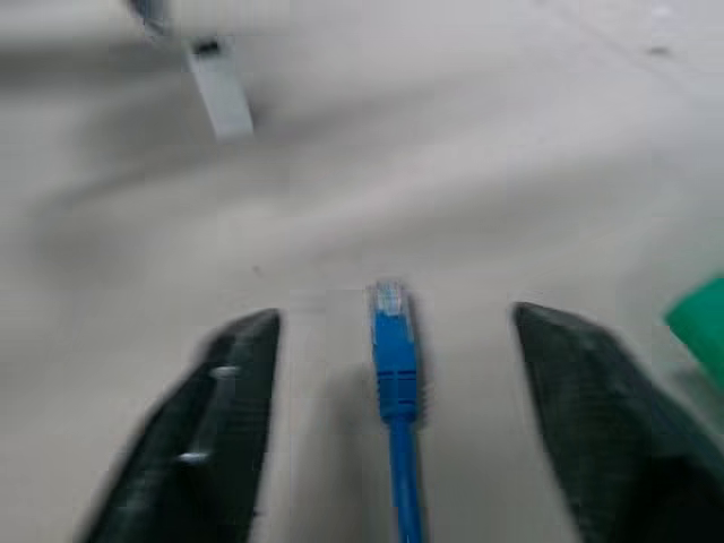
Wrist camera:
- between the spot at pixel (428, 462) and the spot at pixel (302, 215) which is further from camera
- The spot at pixel (302, 215) is further away.
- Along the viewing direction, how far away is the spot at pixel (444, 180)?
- Around 6in.
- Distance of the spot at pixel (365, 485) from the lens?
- I'd say 4in.
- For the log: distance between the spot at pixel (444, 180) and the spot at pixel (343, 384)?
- Looks like 3in.
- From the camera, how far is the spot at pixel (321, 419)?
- Depth: 4in.
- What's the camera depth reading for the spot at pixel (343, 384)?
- About 4in from the camera.
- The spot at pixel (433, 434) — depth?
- I'd estimate 4in.
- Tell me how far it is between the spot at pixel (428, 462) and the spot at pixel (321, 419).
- They're about 1in apart.
